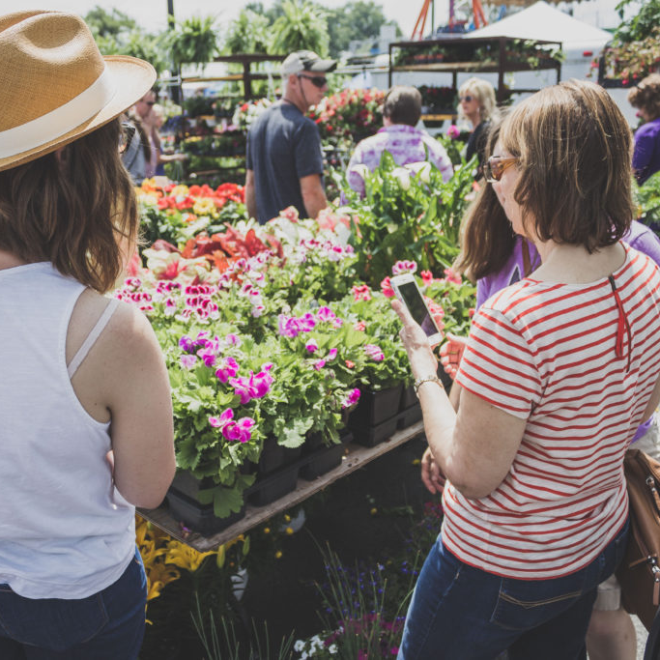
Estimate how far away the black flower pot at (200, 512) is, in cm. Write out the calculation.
Endpoints: (166, 494), (243, 516)
Actual span ≈ 21.4 cm
Span in the image = √((243 − 166)² + (516 − 494)²) = 80 px
Focal length ≈ 720 px
Distance = focal length × actual span ÷ span in the image = 720 × 21.4 ÷ 80 = 192.6 cm
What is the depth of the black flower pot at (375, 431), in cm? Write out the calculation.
Endpoints: (353, 440), (397, 427)
Actual span ≈ 15.6 cm
Span in the image = √((397 − 353)² + (440 − 427)²) = 46 px
Distance = focal length × actual span ÷ span in the image = 720 × 15.6 ÷ 46 = 244.2 cm
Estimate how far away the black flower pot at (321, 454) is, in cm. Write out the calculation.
Endpoints: (315, 433), (315, 479)
Actual span ≈ 14.1 cm
Span in the image = 479 − 433 = 46 px
Distance = focal length × actual span ÷ span in the image = 720 × 14.1 ÷ 46 = 220.7 cm
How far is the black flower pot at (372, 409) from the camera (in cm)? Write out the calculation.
Endpoints: (349, 416), (400, 407)
Actual span ≈ 17.1 cm
Span in the image = √((400 − 349)² + (416 − 407)²) = 52 px
Distance = focal length × actual span ÷ span in the image = 720 × 17.1 ÷ 52 = 236.8 cm
